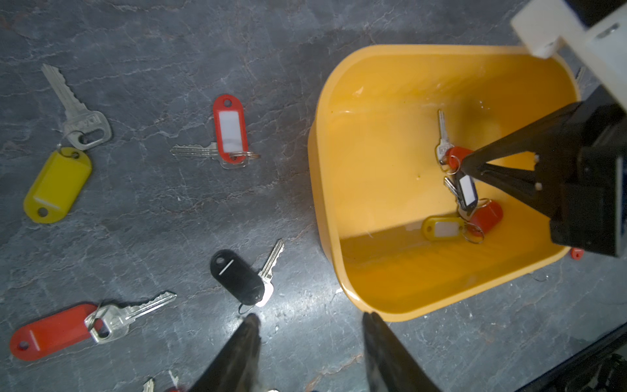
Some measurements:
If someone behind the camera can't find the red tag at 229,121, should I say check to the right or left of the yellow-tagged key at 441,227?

left

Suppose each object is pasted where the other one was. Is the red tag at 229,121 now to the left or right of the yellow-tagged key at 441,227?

right

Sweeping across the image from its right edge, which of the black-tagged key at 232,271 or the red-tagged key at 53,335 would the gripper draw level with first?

the black-tagged key

